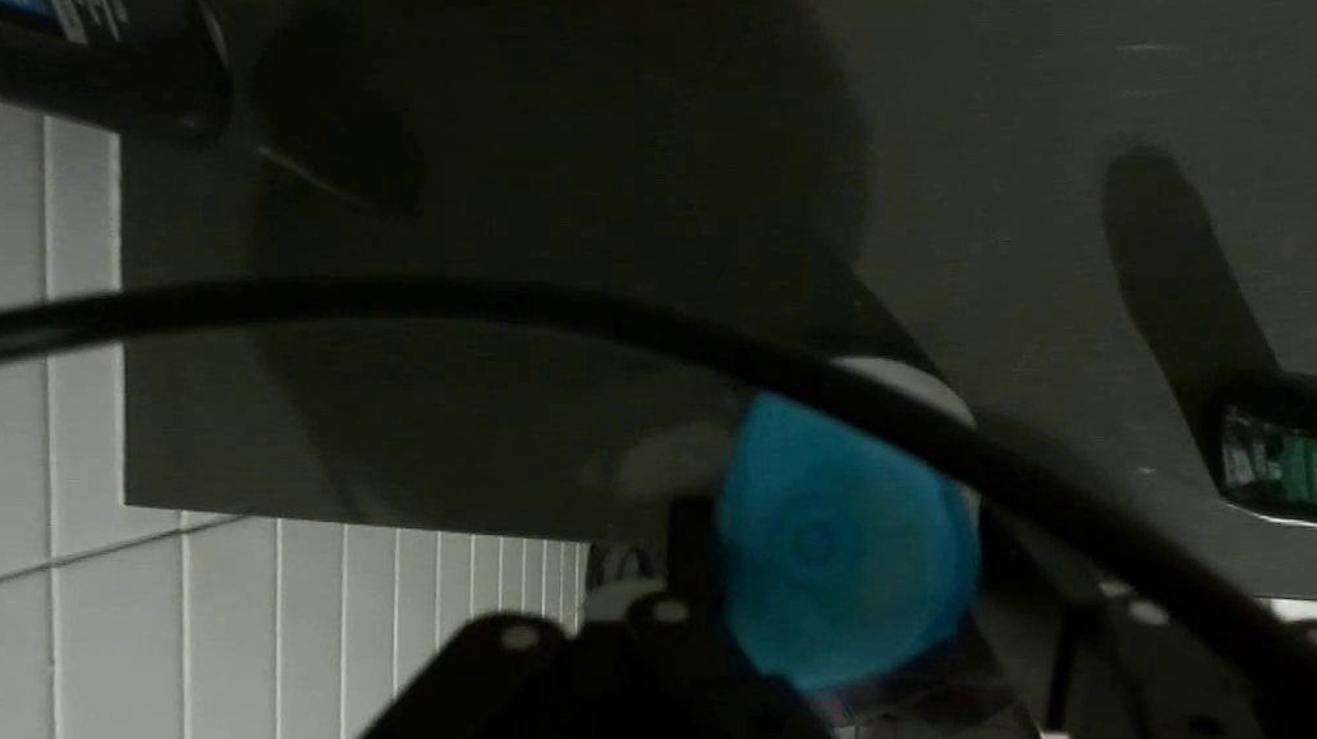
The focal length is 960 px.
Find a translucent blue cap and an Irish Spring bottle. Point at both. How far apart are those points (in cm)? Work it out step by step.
Translucent blue cap: pixel (847, 561), depth ≈ 15.2 cm
Irish Spring bottle: pixel (1312, 458), depth ≈ 25.8 cm
Offset in the image plane ≈ 14.5 cm
Depth offset = 25.8 - 15.2 = 10.6 cm
Distance = sqrt(offset in the image plane^2 + depth offset^2) = sqrt(14.5^2 + 10.6^2) = 18.0 cm
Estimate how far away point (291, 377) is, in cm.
37.2
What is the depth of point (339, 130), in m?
0.360
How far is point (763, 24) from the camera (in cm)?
33.0
